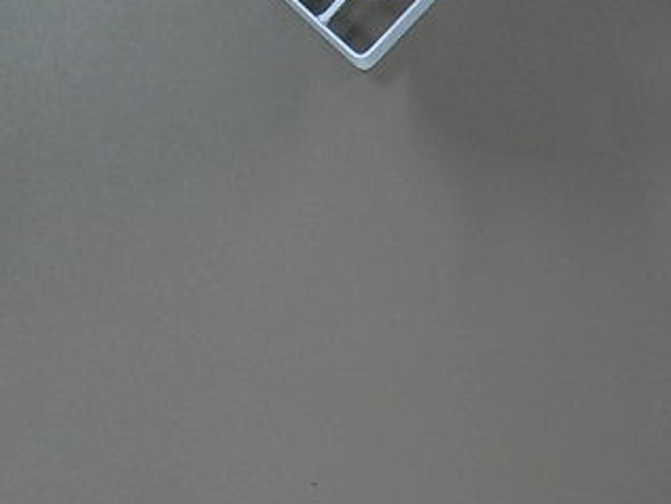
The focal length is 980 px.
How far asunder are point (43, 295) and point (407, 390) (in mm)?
155

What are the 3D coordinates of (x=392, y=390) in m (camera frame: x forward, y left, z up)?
(0.391, -0.023, -0.055)

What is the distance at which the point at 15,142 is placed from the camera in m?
0.428

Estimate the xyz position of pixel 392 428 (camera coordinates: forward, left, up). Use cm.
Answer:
(38.9, -2.3, -7.1)

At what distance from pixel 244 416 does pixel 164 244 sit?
0.078 m

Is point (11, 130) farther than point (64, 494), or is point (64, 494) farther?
point (11, 130)

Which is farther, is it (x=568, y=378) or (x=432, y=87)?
(x=432, y=87)

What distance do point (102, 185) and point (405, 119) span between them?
12.8 cm

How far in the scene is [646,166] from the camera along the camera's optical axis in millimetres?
392

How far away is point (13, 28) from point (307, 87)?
0.128 metres

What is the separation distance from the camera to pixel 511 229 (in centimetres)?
39.5

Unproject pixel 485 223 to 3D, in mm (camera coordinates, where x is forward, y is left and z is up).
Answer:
(397, -61, 12)

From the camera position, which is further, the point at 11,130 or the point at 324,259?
the point at 11,130

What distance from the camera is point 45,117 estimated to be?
428mm

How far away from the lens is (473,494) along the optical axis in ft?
1.248

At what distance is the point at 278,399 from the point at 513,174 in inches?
5.17

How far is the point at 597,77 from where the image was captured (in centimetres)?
40.1

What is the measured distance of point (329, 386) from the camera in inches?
15.54

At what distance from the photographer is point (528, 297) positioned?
39.0 cm

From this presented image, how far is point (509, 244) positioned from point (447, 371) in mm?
57

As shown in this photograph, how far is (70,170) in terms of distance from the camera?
423mm
